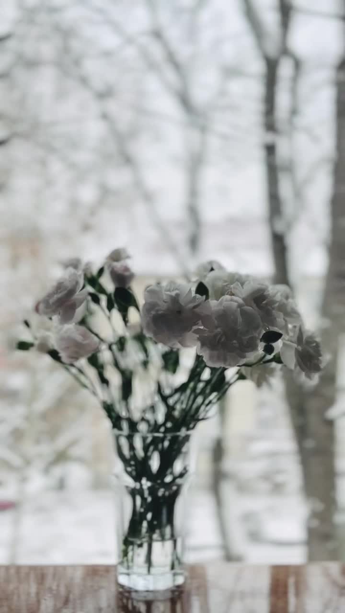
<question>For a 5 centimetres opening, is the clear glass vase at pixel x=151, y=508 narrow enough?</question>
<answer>nope</answer>
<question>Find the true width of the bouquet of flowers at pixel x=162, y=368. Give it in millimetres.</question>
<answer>337 millimetres</answer>
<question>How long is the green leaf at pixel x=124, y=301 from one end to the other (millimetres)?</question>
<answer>38 millimetres</answer>
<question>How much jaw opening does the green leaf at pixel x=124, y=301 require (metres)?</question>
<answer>0.02 metres</answer>
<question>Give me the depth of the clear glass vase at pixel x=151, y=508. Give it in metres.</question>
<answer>1.30 metres</answer>
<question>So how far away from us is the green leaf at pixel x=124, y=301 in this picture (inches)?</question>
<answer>50 inches</answer>
